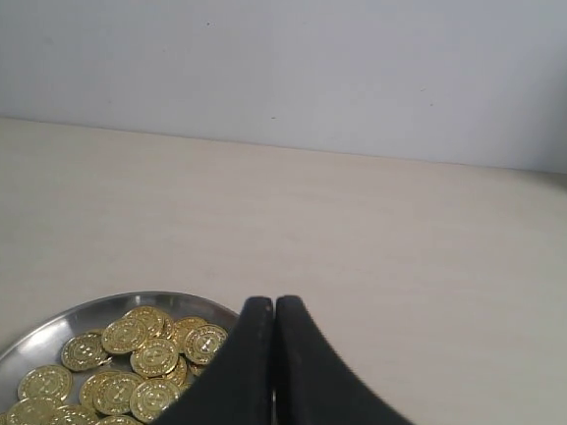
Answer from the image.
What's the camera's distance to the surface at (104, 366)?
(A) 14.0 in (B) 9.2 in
(A) 14.0 in
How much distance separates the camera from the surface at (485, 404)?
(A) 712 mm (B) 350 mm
(B) 350 mm
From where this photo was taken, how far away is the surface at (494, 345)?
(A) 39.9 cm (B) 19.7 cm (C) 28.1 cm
(A) 39.9 cm
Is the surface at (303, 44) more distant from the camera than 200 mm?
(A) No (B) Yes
(B) Yes
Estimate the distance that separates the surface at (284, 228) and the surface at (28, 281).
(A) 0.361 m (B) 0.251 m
(B) 0.251 m
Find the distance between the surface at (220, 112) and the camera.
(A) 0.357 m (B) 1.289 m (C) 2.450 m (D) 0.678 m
(D) 0.678 m
